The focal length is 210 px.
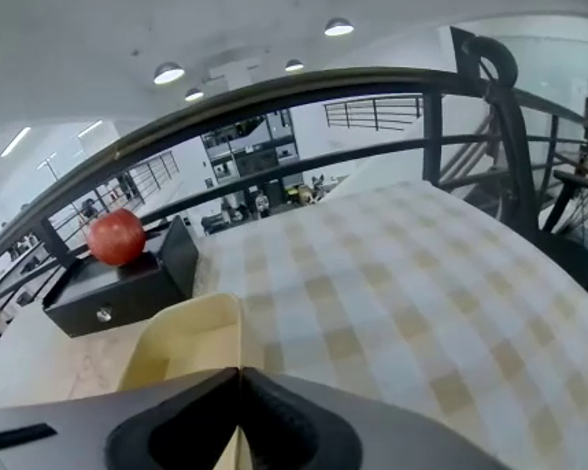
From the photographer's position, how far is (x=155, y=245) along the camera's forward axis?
0.819 ft

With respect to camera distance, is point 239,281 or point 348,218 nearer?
point 239,281

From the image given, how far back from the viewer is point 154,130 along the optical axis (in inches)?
16.97

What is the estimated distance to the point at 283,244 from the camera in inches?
13.00

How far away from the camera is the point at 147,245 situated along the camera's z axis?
0.832ft

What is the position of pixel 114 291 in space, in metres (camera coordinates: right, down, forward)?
(-0.218, 0.064, 0.186)

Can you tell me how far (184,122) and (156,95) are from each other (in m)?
7.075

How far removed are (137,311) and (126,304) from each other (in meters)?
0.018

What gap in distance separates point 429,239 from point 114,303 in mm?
441

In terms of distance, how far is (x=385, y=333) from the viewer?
0.580 feet

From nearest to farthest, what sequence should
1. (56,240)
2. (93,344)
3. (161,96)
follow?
1. (93,344)
2. (56,240)
3. (161,96)

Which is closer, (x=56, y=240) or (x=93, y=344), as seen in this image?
(x=93, y=344)

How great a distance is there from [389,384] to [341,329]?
0.213 feet

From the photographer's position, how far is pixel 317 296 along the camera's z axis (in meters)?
0.227

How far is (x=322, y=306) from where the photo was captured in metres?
0.214

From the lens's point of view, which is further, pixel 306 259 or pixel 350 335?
pixel 306 259

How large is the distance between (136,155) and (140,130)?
0.218 ft

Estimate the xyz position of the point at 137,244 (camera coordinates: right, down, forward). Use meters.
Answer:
(-0.204, 0.007, 0.224)

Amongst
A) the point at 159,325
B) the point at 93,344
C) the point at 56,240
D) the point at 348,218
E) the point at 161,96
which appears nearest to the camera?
the point at 159,325

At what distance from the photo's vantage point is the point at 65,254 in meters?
0.476

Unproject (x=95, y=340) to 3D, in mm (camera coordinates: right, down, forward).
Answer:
(-283, 148, 186)

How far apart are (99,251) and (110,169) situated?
0.395 m

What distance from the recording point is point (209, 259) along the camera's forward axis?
1.063ft
